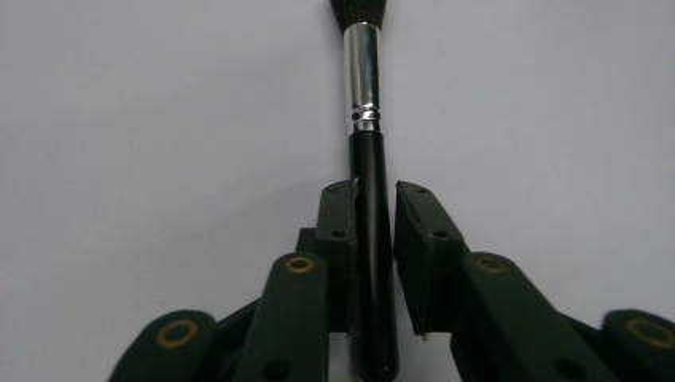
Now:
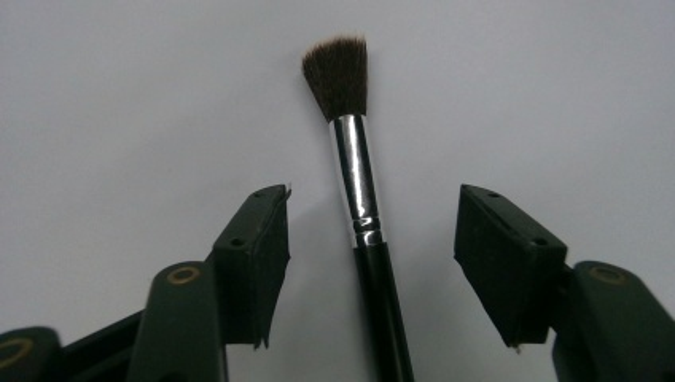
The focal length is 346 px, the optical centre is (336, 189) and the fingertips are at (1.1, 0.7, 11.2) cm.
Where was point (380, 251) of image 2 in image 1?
[375, 137]
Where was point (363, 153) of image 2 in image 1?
[373, 56]
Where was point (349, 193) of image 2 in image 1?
[353, 84]
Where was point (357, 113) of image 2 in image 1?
[372, 24]
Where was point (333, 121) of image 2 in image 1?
[348, 29]
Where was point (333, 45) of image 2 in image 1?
out of view
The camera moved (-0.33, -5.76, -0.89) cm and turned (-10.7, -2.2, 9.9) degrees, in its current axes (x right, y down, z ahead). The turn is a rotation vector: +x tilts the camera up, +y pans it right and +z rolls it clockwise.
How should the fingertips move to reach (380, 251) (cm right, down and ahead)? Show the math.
Match in image 1: (375, 137)
Lens distortion: small
Corrected for the turn = (375, 137) rotated by (10.7, 2.2, -9.9) degrees = (375, 60)
Parallax in y = 60 - 251 = -191 px
Pixels from centre = 60 - 189 = -129 px
Depth = (focal length * move down - pixels from centre * move ahead) / parallax = (346 * (-5.76) - (-129) * (-0.89)) / (-191) = (-1992.96 - 114.81) / (-191) = -2107.77 / (-191) = 11.0 cm
Right of the camera = (x - centre x) * depth / focal length = (380 - 336) * 11.0 / 346 = 1.4 cm
Down from the camera = (y - centre y) * depth / focal length = (251 - 189) * 11.0 / 346 = 2.0 cm
From the fingertips = (right, down, depth) - fingertips = (1.4, 2.0, 11.0) - (1.1, 0.7, 11.2) = (0.3, 1.3, -0.2) cm
Between the fingers? maybe
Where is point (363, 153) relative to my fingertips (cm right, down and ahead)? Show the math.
Match in image 1: (373, 56)
Lens distortion: small
Corrected for the turn = (373, 56) rotated by (10.7, 2.2, -9.9) degrees = (359, -32)
Parallax in y = -32 - 153 = -185 px
Pixels from centre = -32 - 189 = -221 px
Depth = (focal length * move down - pixels from centre * move ahead) / parallax = (346 * (-5.76) - (-221) * (-0.89)) / (-185) = (-1992.96 - 196.69) / (-185) = -2189.65 / (-185) = 11.8 cm
Right of the camera = (x - centre x) * depth / focal length = (363 - 336) * 11.8 / 346 = 0.9 cm
Down from the camera = (y - centre y) * depth / focal length = (153 - 189) * 11.8 / 346 = -1.2 cm
From the fingertips = (right, down, depth) - fingertips = (0.9, -1.2, 11.8) - (1.1, 0.7, 11.2) = (-0.2, -1.9, 0.6) cm
Between the fingers? maybe
